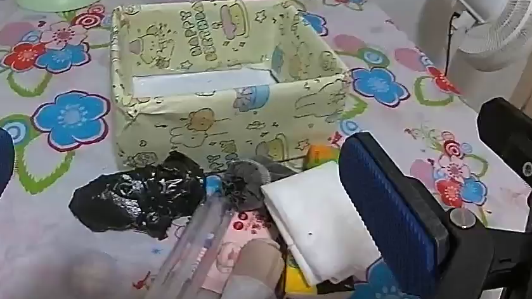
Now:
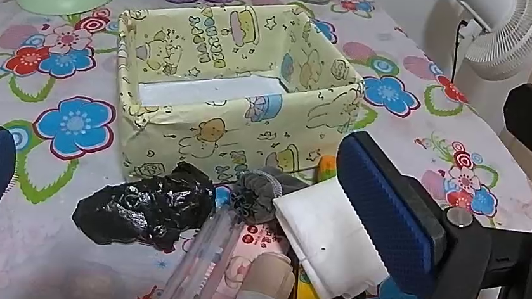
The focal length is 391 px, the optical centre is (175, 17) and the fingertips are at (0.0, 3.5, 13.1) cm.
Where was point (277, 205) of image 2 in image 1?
[265, 192]
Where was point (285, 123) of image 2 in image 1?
[272, 112]
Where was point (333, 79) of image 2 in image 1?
[321, 70]
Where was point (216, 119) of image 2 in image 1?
[205, 109]
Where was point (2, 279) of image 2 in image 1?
[3, 268]
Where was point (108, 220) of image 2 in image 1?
[103, 208]
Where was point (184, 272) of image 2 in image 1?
[177, 258]
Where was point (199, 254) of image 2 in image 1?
[191, 240]
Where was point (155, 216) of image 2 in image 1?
[148, 204]
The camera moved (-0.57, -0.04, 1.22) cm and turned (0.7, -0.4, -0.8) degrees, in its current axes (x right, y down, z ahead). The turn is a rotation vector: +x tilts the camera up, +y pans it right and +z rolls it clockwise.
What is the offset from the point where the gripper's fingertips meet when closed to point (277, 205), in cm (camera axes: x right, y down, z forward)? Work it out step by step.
Same point in image 1: (265, 192)
Lens distortion: too large to triangulate
Depth ≈ 24.4 cm
Right of the camera ≈ 7.1 cm
Down from the camera ≈ 13.1 cm
From the fingertips = (right, down, depth) - fingertips = (7.1, 13.1, 24.4) - (0.0, 3.5, 13.1) = (7.1, 9.6, 11.3) cm
Between the fingers? no
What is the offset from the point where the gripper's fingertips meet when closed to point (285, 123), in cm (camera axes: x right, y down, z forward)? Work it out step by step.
Same point in image 1: (272, 112)
Lens distortion: too large to triangulate
Depth ≈ 28.7 cm
Right of the camera ≈ 8.5 cm
Down from the camera ≈ 8.2 cm
From the fingertips = (right, down, depth) - fingertips = (8.5, 8.2, 28.7) - (0.0, 3.5, 13.1) = (8.5, 4.7, 15.6) cm
Between the fingers? no
